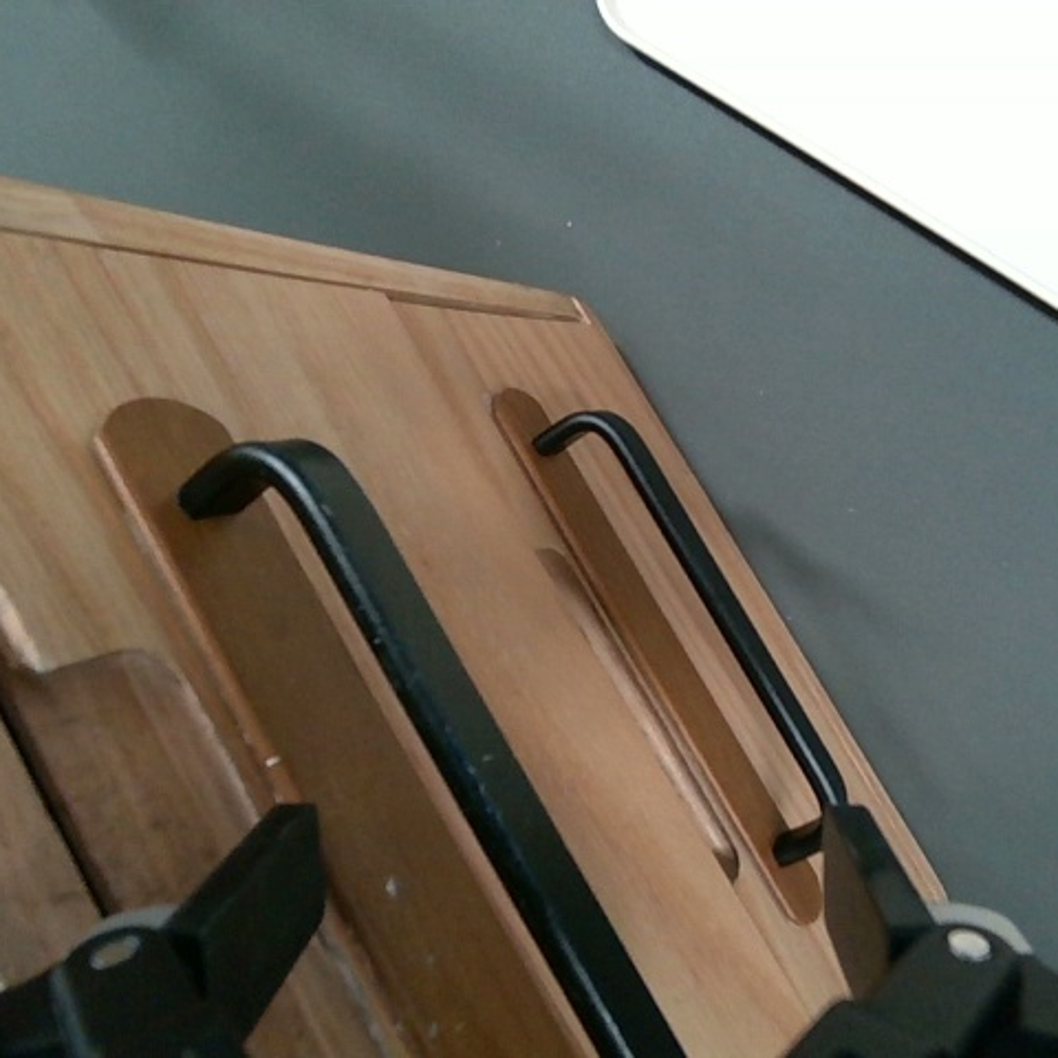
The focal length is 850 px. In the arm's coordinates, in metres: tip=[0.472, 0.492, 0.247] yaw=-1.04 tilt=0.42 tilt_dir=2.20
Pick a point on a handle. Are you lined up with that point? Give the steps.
Handle: pixel (605, 990)
Where the gripper would land: (565, 822)
Error right in the picture ~ 0.016 m
Error up in the picture ~ -0.019 m
Picture right, in the arm's axes = (cos(yaw), sin(yaw)) = (cos(-1.04), sin(-1.04)) = (0.506, -0.862)
Picture up, in the arm's axes = (-sin(yaw), cos(yaw)) = (0.862, 0.506)
Move = error right * picture right + error up * picture up = 0.016 * (0.506, -0.862) + (-0.019) * (0.862, 0.506) = (-0.008, -0.023) m
Goal = tip + move = (0.472, 0.492) + (-0.008, -0.023) = (0.464, 0.469) m
Distance to move = sqrt((-0.008)**2 + (-0.023)**2) = 0.024 m
Lined up (within 0.02 m)? 0.024 >= 0.02, so no
